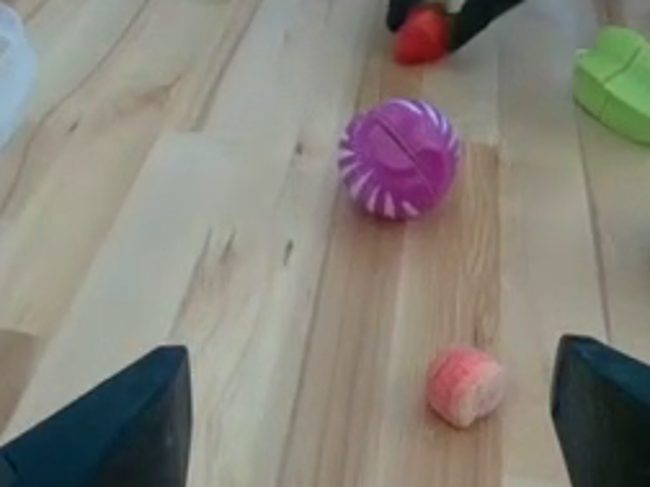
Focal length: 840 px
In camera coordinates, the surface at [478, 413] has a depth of 31 centimeters.
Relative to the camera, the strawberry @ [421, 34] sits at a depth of 49 centimeters.
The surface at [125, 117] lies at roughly 44 centimeters from the camera.
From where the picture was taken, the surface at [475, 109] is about 47 centimeters away.
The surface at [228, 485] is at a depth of 29 centimeters.
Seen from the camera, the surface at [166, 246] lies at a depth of 37 centimeters.
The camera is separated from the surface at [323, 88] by 48 centimeters.
